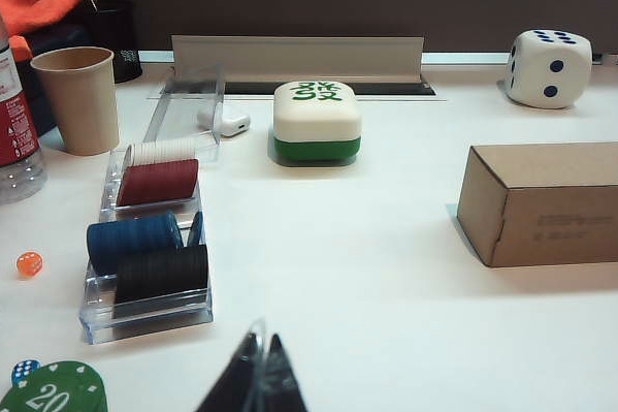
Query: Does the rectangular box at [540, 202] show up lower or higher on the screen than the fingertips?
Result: Higher.
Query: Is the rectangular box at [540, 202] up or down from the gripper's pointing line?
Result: Down.
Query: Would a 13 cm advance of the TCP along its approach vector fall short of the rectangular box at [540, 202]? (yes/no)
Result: Yes.
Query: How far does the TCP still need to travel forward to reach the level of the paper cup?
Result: 35.5 cm.
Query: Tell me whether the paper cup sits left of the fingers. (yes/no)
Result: Yes.
